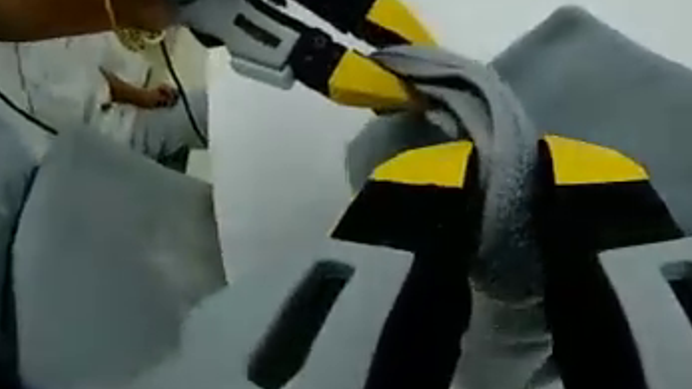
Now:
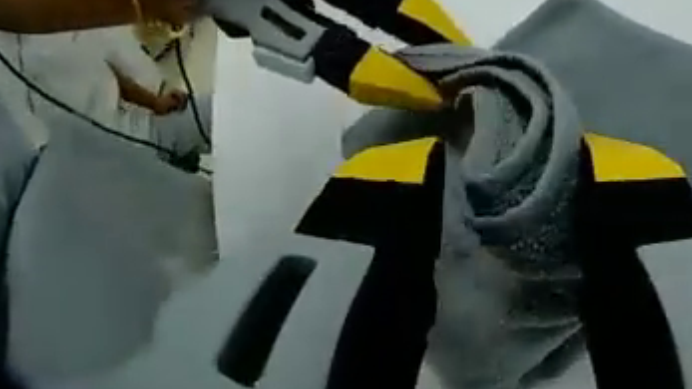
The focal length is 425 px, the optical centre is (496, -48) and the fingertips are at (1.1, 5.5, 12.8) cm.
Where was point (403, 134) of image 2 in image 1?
[412, 138]
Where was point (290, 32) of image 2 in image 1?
[264, 40]
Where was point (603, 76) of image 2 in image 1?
[603, 95]
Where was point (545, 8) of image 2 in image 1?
[548, 24]
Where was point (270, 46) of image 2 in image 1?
[245, 56]
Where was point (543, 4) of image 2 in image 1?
[546, 20]
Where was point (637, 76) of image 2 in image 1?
[636, 97]
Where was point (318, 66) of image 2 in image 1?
[296, 72]
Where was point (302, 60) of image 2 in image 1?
[279, 69]
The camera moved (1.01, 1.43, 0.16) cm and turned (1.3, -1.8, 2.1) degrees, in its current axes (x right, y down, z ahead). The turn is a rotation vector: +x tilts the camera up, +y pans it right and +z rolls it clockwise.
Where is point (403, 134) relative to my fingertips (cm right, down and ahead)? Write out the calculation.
Match in image 1: (412, 138)
Lens distortion: too large to triangulate
Depth ≈ 23.2 cm
Right of the camera ≈ -5.6 cm
Down from the camera ≈ 10.8 cm
From the fingertips = (right, down, depth) − fingertips = (-5.6, 10.8, 23.2) − (1.1, 5.5, 12.8) = (-6.7, 5.3, 10.4) cm
Between the fingers? no
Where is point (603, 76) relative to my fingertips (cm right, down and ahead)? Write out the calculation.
Match in image 1: (603, 95)
Lens distortion: too large to triangulate
Depth ≈ 23.1 cm
Right of the camera ≈ 6.1 cm
Down from the camera ≈ 7.1 cm
From the fingertips = (right, down, depth) − fingertips = (6.1, 7.1, 23.1) − (1.1, 5.5, 12.8) = (5.0, 1.6, 10.3) cm
Between the fingers? no
